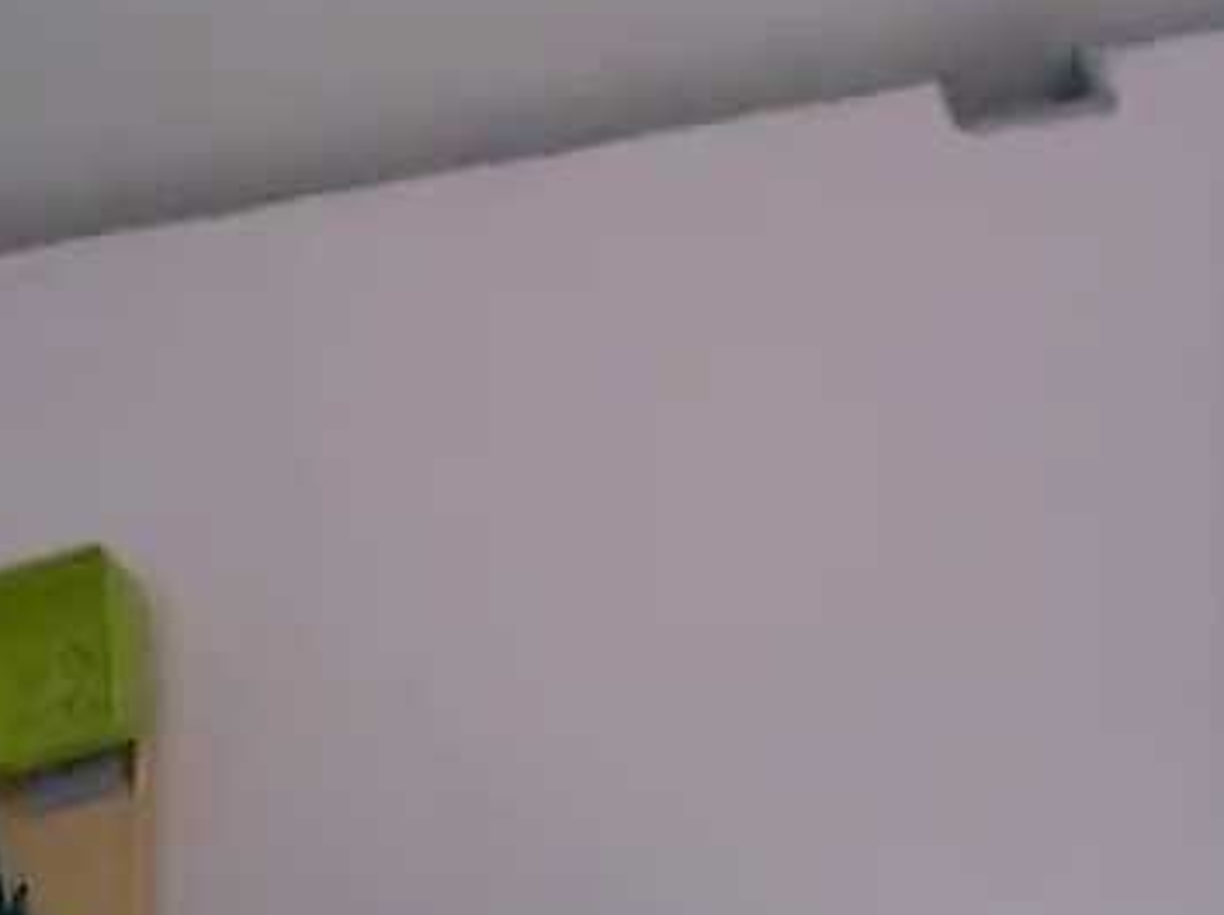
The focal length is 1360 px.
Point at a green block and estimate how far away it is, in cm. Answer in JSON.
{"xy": [26, 649], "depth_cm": 42.8}
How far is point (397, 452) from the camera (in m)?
0.489
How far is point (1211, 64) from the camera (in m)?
0.553
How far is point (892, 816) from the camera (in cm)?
40.3
